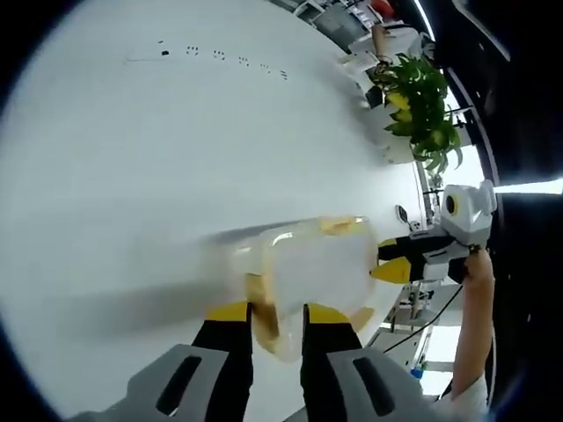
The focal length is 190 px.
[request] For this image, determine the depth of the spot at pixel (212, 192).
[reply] ~6.6 inches
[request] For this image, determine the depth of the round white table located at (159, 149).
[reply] ~5.4 inches
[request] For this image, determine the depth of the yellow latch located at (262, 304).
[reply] ~4.3 inches
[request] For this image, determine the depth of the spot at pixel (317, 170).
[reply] ~10.7 inches
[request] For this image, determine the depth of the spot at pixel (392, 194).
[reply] ~20.5 inches
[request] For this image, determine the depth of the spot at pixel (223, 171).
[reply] ~7.0 inches
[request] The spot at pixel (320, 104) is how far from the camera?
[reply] ~12.5 inches
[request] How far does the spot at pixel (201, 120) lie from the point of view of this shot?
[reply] ~6.6 inches
